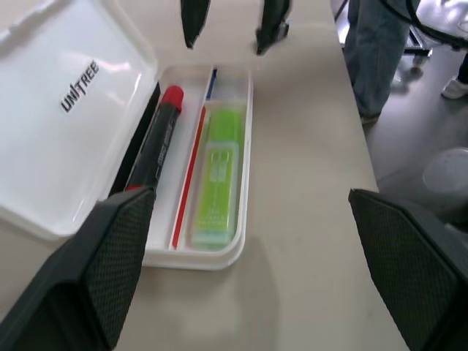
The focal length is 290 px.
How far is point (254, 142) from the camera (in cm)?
22.7
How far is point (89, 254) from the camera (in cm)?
6.0
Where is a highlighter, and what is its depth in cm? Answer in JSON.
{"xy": [217, 175], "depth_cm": 19.6}
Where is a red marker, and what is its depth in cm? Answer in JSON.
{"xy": [153, 148], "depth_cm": 20.9}
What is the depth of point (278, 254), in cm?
16.7
